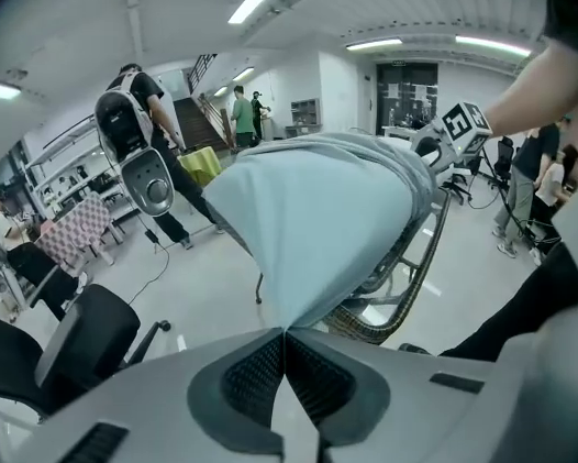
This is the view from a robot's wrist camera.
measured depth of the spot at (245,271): 113.9 cm
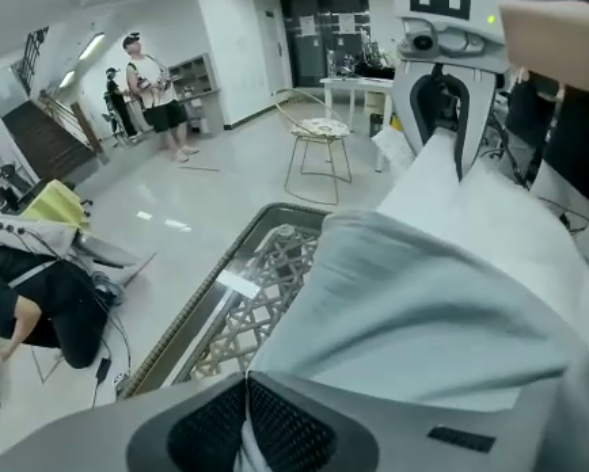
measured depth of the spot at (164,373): 19.1 cm
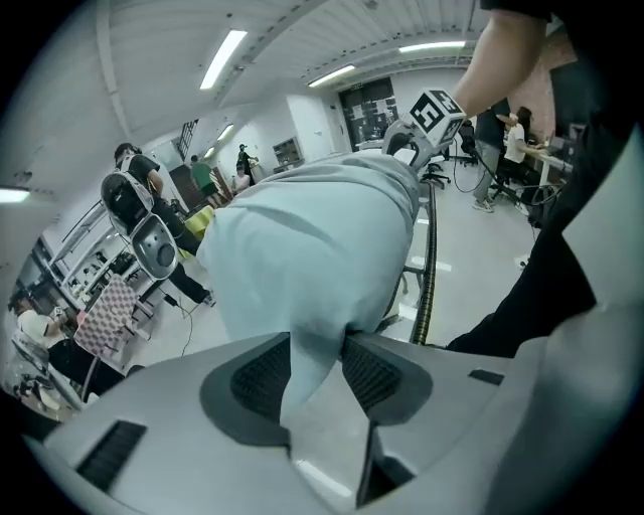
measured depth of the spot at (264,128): 341.9 cm
